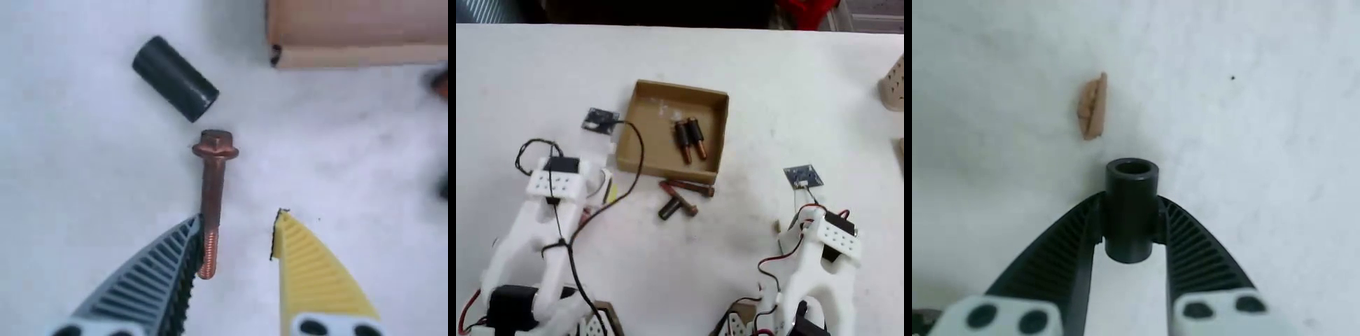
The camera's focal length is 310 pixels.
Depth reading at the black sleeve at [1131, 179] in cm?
about 10.5 cm
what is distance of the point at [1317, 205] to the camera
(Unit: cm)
about 13.0 cm
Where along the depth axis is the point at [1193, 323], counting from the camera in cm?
about 7.1 cm
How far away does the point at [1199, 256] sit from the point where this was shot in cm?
about 9.4 cm
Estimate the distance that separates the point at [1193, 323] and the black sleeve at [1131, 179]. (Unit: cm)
about 4.9 cm
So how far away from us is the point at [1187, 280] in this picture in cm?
about 8.6 cm
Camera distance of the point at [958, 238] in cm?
about 12.6 cm
